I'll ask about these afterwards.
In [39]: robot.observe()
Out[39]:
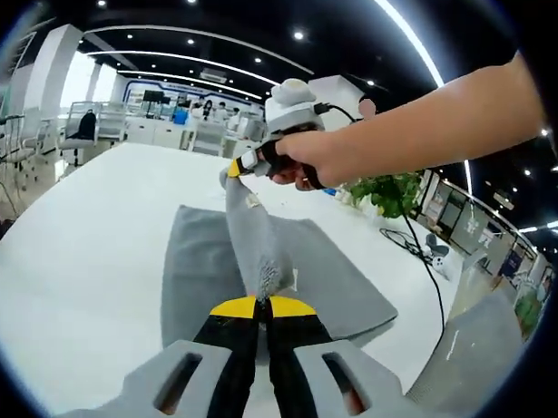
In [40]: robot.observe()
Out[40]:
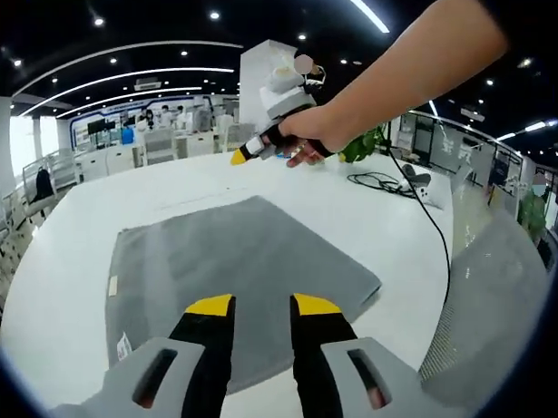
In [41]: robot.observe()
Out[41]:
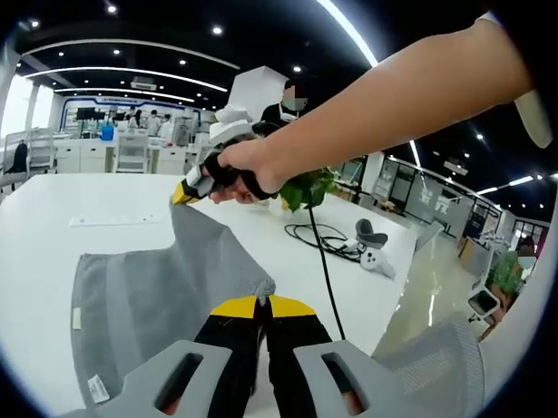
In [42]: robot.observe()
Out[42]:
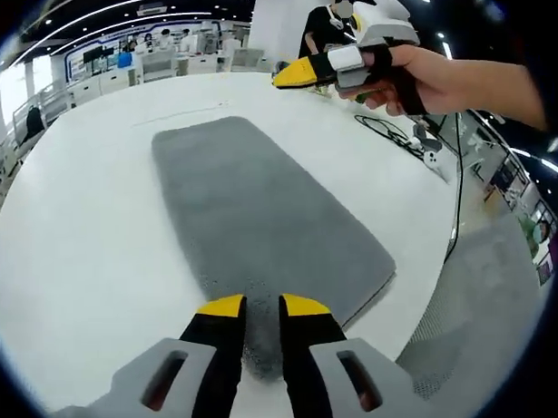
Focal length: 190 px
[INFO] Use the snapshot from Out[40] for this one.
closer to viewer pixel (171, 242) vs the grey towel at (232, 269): The grey towel at (232, 269).
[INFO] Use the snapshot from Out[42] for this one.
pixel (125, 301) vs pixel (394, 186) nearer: Pixel (125, 301).
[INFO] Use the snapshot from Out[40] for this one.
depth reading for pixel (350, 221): 42.2 centimeters.
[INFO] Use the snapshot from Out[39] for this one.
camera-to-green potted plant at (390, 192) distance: 77.3 centimeters.
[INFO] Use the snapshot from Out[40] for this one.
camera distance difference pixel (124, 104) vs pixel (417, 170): 277.3 centimeters.
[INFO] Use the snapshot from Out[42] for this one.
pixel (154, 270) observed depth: 14.3 centimeters.
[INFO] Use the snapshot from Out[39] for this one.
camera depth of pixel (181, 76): 449.0 centimeters.
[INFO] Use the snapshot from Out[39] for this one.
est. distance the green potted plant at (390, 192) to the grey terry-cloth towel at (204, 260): 81.7 centimeters.
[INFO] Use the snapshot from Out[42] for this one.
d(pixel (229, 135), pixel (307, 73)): 19.0 centimeters.
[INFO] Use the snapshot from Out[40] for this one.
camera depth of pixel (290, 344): 16.8 centimeters.
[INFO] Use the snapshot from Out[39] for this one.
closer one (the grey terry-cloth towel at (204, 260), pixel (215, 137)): The grey terry-cloth towel at (204, 260).
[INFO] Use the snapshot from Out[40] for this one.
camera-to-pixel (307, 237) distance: 35.8 centimeters.
